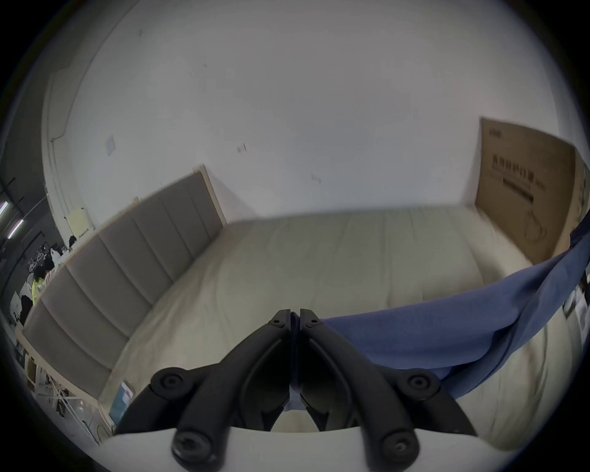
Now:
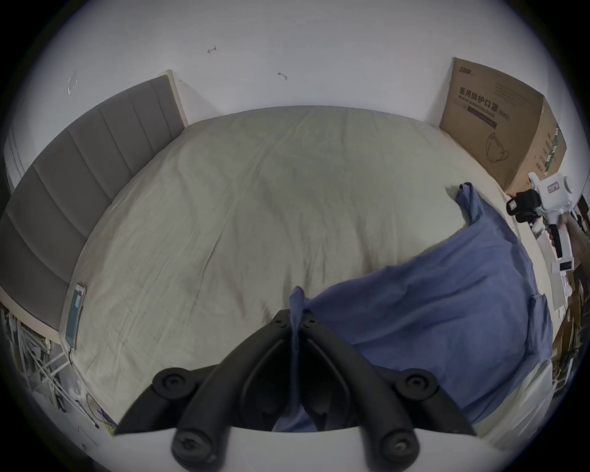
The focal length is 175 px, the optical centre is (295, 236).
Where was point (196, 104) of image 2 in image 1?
[232, 204]
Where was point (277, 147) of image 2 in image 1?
[315, 302]
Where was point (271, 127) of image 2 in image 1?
[308, 260]
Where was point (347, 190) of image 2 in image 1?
hidden
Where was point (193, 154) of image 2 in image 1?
[231, 288]
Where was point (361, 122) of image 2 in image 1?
[401, 241]
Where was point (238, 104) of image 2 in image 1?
[274, 208]
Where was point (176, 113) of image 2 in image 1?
[213, 213]
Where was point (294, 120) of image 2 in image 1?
[332, 247]
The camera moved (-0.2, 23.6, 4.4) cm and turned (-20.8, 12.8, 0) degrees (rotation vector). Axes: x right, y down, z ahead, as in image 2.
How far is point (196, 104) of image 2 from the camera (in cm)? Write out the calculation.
Same point in image 1: (232, 204)
Lens distortion: too large to triangulate
Depth by eye ≈ 68.5 cm
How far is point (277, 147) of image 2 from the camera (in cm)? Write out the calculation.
Same point in image 1: (315, 302)
Lens distortion: too large to triangulate
Depth by eye ≈ 40.8 cm
